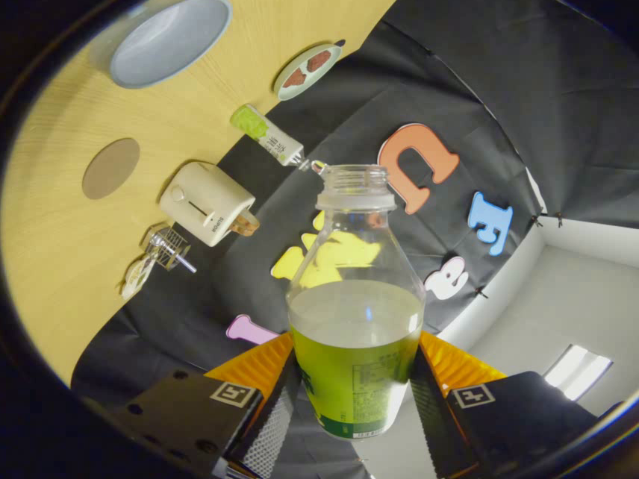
(1) Please compute the straight-line distance between the small green-capped bottle @ <266, 135> and the surface at <310, 191>. Roughly is fine.
Solution: 13 in
(2) please estimate depth for the small green-capped bottle @ <266, 135>
Roughly is fine.
Solution: 17 in
(3) I want to know how far the surface at <452, 335> is from the camera. Roughly is fine.
Solution: 43 in
(4) Quick one: the surface at <540, 224> or the small dish @ <307, 70>, which is farther out from the camera?
Solution: the surface at <540, 224>
